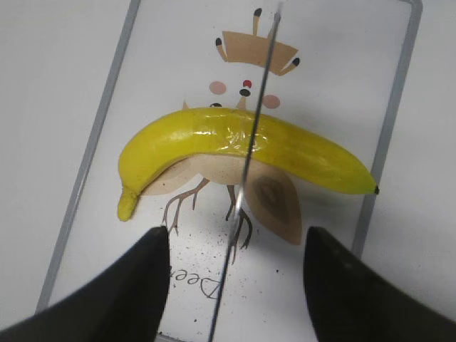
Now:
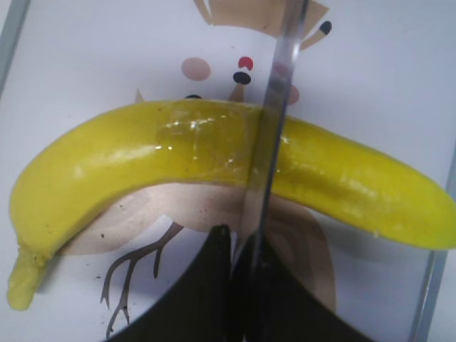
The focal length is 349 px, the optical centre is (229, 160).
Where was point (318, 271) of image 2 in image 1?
[290, 210]
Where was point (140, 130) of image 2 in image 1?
[184, 125]
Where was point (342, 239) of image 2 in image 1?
[305, 191]
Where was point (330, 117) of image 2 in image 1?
[299, 116]
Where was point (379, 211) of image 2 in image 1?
[316, 170]
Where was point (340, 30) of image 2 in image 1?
[306, 62]
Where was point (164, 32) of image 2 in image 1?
[199, 67]
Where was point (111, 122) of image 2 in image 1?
[170, 121]
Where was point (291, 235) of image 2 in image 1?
[273, 188]
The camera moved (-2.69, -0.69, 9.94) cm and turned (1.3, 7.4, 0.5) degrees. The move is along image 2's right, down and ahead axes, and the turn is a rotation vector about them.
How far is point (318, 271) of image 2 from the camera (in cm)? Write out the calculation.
Match in image 1: (290, 210)
Lens distortion: small
Without the rotation = (290, 210) rotated by (-1.3, -7.4, -0.5) degrees = (245, 217)
Parallax in x = 245 - 318 = -73 px
Pixels from centre = 245 - 229 = 16 px
Depth = (focal length * move right - pixels from centre * move ahead) / parallax = (349 * (-2.69) - 16 * 9.94) / (-73) = (-938.81 - 159.04) / (-73) = -1097.85 / (-73) = 15.0 cm
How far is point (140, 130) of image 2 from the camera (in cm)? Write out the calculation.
Match in image 1: (184, 125)
Lens distortion: small
Without the rotation = (184, 125) rotated by (-1.3, -7.4, -0.5) degrees = (137, 133)
Parallax in x = 137 - 140 = -3 px, too small to triangulate
Depth: about 11.2 cm
